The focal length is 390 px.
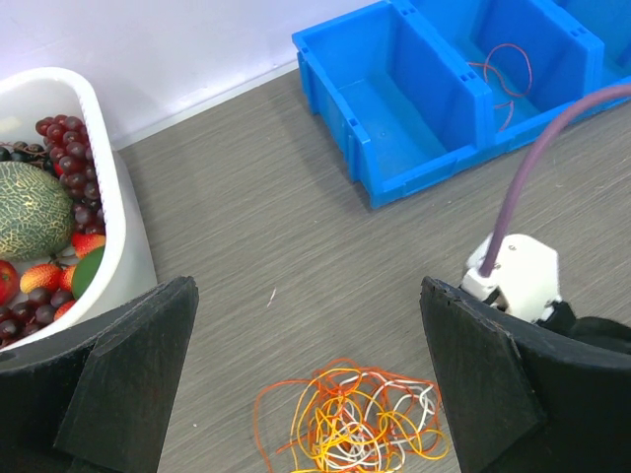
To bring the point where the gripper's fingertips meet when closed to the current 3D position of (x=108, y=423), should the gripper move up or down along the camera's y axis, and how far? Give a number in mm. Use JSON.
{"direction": "down", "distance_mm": 23}

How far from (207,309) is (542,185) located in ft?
1.480

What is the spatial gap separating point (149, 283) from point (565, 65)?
57.1 cm

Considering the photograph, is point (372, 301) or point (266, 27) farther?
point (266, 27)

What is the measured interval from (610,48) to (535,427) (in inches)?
27.61

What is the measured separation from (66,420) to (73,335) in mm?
23

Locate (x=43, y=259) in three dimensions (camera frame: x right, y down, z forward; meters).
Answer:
(-0.342, 0.026, 0.480)

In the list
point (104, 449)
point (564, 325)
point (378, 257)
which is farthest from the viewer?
point (378, 257)

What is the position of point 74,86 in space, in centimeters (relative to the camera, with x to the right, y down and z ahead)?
(-27.8, -17.5, 44.0)

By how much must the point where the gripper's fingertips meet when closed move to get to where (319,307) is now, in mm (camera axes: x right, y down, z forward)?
(7, 63, 303)

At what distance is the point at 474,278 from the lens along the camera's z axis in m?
0.259

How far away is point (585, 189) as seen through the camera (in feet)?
1.604

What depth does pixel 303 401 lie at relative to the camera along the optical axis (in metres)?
0.410

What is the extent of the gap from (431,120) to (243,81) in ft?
1.031

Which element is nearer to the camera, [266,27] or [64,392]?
[64,392]

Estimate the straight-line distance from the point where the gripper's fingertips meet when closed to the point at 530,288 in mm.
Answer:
182

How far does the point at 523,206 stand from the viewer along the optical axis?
0.486 m

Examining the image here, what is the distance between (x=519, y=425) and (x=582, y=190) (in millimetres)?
514

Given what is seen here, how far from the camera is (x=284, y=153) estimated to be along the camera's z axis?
55.3cm

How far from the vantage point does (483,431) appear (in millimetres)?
97

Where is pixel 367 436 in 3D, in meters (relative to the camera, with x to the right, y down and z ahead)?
(0.048, 0.186, 0.362)

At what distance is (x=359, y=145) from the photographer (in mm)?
426

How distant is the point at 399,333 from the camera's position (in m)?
0.432

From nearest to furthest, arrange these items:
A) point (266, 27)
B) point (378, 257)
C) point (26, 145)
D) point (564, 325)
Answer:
1. point (564, 325)
2. point (378, 257)
3. point (26, 145)
4. point (266, 27)

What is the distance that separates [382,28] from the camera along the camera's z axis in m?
0.529

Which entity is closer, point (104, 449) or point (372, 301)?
point (104, 449)

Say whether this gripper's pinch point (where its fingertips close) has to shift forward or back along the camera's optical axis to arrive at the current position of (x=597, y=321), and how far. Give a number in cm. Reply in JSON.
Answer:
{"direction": "forward", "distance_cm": 13.8}
